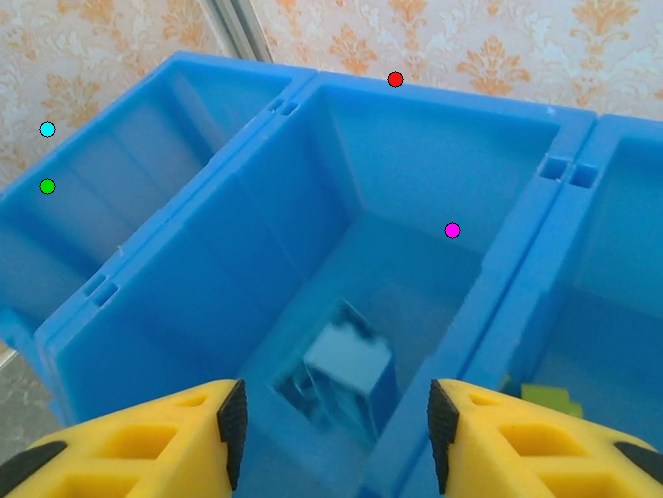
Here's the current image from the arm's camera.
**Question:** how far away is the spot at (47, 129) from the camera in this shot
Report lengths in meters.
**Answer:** ~0.365m.

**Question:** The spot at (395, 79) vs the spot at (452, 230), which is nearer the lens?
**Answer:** The spot at (452, 230).

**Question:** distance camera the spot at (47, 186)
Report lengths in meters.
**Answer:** ~0.277m.

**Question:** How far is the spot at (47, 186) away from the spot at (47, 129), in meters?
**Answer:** ~0.127m.

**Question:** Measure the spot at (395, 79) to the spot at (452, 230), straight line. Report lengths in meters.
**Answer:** ~0.200m.

